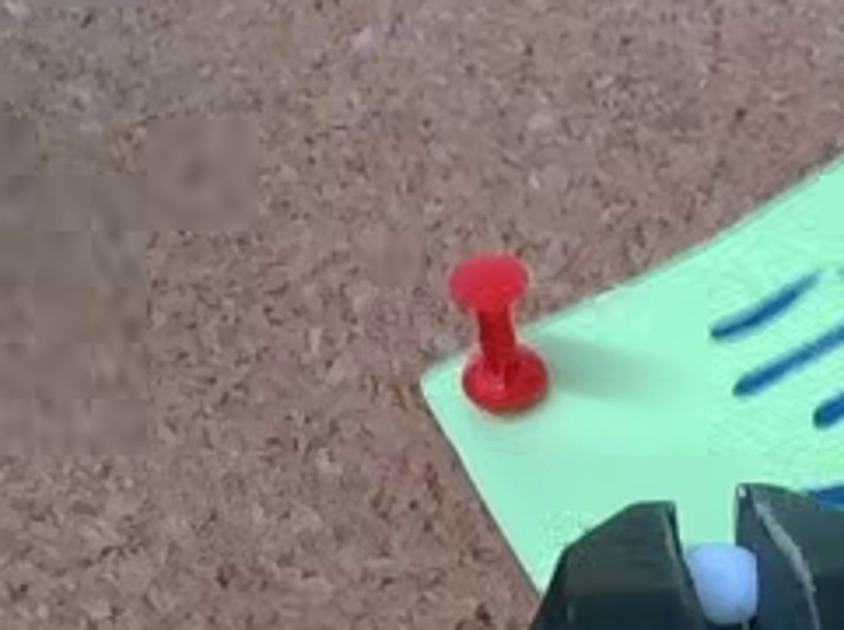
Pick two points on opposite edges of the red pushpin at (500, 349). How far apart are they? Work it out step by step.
Actual size ≈ 1.4 cm
Endpoints: (487, 257), (510, 413)
Size in pixels = √((510 − 487)² + (413 − 257)²) = 158 px
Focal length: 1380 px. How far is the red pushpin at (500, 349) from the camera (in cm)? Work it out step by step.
Depth = focal length × actual size / size in pixels = 1380 × 1.4 / 158 = 12.2 cm
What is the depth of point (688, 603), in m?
0.08
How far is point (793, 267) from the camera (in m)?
0.13
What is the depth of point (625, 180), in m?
0.14
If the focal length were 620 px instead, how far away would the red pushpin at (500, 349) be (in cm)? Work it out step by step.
Depth = focal length × actual size / size in pixels = 620 × 1.4 / 158 = 5.5 cm
